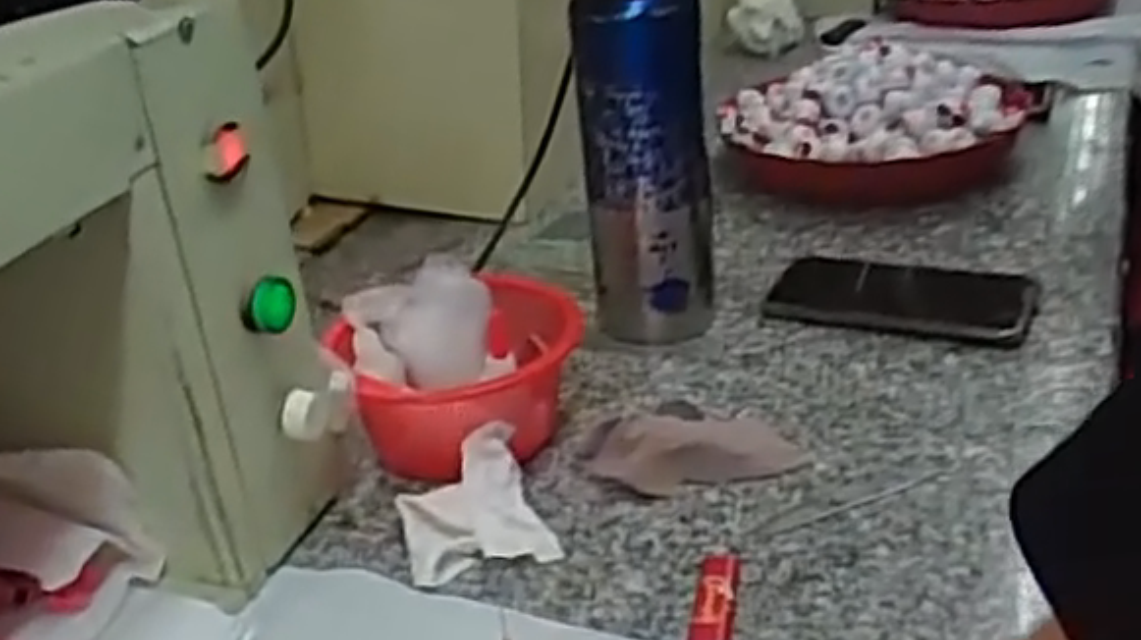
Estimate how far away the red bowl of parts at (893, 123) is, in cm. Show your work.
Edges: (716, 117), (1030, 117)
Real size ~ 25.5 cm
Apparent size = 1030 - 716 = 314 px
Focal length ~ 1280 px
Depth = focal length * real size / apparent size = 1280 * 25.5 / 314 = 103.9 cm
